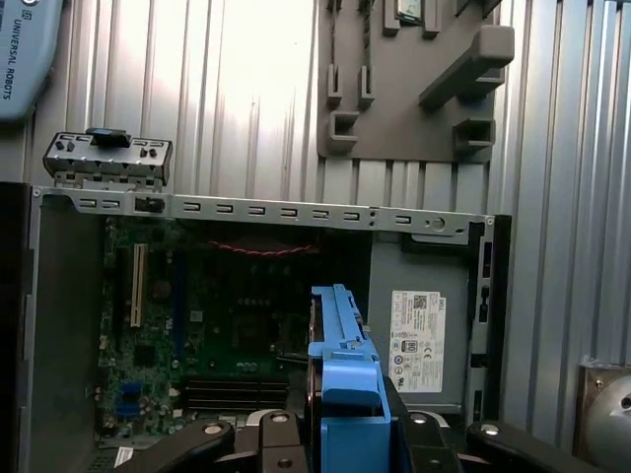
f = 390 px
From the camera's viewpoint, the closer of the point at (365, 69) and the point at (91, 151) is the point at (91, 151).
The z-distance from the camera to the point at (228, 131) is 43.3 cm.
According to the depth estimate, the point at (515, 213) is 46.7 cm from the camera.
